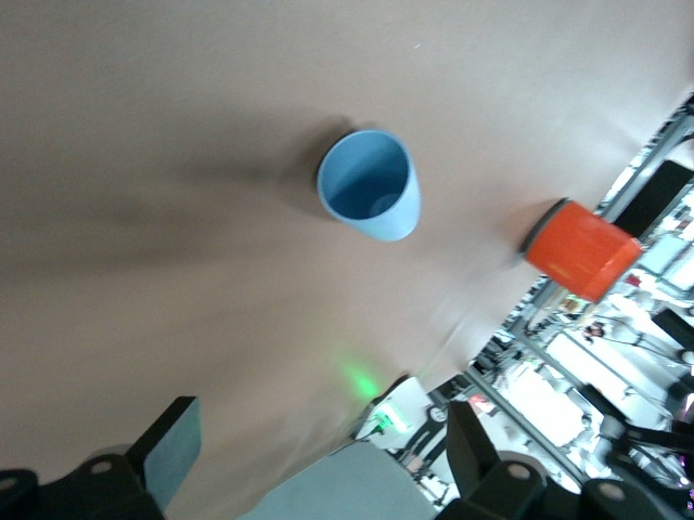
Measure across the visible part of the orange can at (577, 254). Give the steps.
Actual size ≈ 17.3 cm
Opposite edges: (558, 283), (602, 219)
Size in the image = √((602 − 558)² + (283 − 219)²) = 78 px
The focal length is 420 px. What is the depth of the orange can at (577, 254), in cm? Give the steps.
Distance from the camera = focal length × actual size ÷ size in the image = 420 × 17.3 ÷ 78 = 93.2 cm
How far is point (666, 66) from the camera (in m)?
0.877
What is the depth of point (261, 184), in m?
0.322
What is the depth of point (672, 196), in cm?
174.7
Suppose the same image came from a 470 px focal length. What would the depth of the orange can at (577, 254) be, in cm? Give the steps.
Distance from the camera = focal length × actual size ÷ size in the image = 470 × 17.3 ÷ 78 = 104.2 cm
